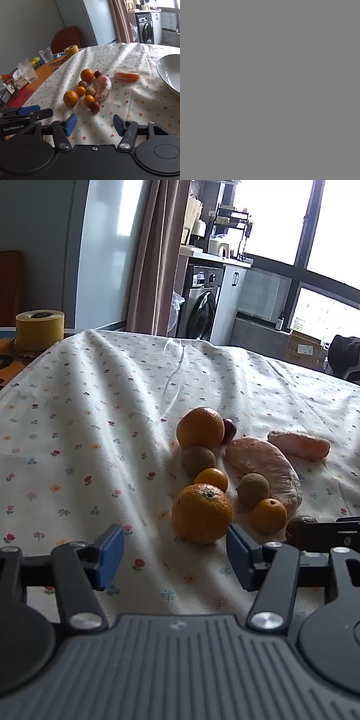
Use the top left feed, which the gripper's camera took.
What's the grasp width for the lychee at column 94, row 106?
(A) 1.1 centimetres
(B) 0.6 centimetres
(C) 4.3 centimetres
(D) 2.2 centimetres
(D) 2.2 centimetres
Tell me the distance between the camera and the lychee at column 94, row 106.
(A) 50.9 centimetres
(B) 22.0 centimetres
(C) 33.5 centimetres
(B) 22.0 centimetres
